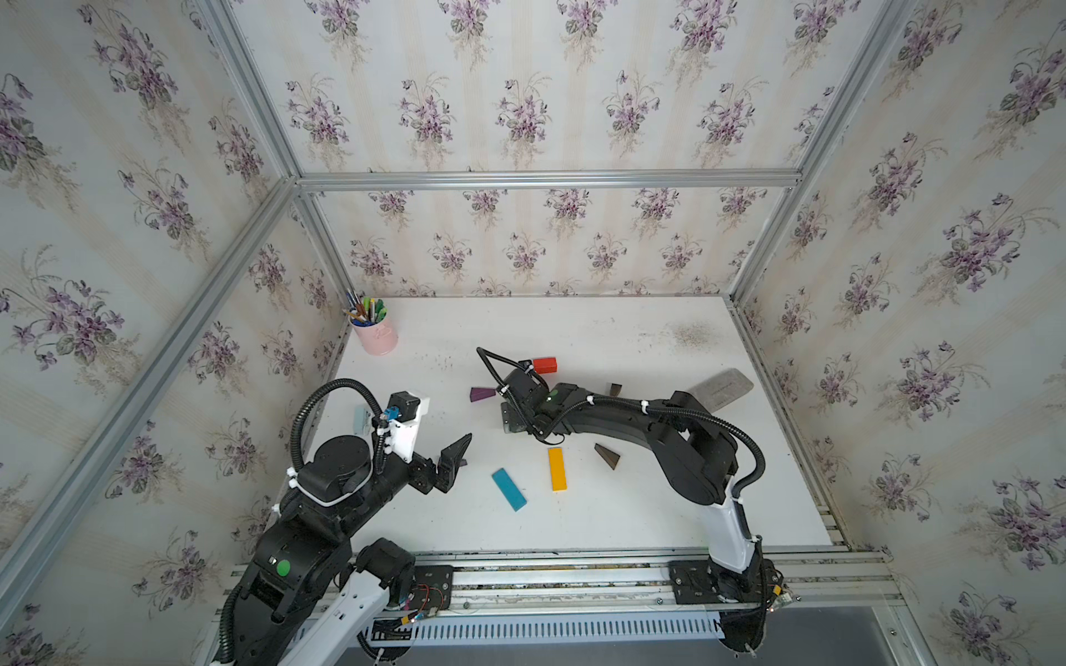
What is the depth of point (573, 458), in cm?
90.7
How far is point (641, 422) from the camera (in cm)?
55.1
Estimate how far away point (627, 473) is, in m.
0.888
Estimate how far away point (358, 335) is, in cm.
104.2
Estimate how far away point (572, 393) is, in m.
0.677
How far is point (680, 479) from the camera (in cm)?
52.9
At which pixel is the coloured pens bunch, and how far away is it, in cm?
(362, 311), 104.1 cm
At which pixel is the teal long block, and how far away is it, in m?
(501, 476), 0.871 m
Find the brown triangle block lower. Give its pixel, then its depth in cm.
(612, 458), 88.2 cm
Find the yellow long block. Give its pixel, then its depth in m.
(557, 470), 0.888 m
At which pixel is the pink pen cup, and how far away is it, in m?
(381, 339), 1.028 m
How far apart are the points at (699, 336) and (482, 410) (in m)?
0.640
